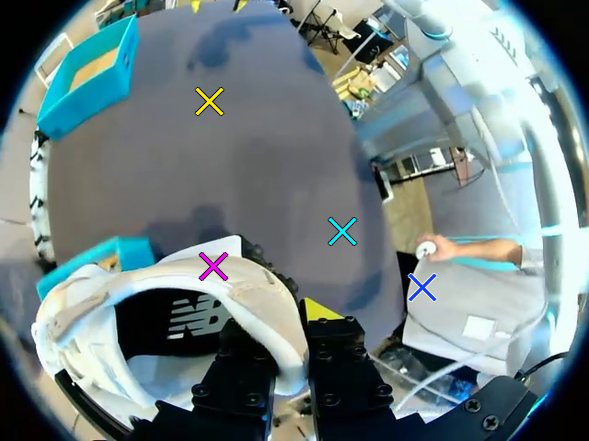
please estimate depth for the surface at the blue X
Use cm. 56.5 cm
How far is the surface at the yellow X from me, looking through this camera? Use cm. 38.7 cm
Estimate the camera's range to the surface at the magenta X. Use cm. 8.7 cm
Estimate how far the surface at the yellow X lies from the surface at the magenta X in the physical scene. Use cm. 48.1 cm
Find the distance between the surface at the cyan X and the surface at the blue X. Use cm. 40.0 cm
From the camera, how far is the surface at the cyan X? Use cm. 51.0 cm
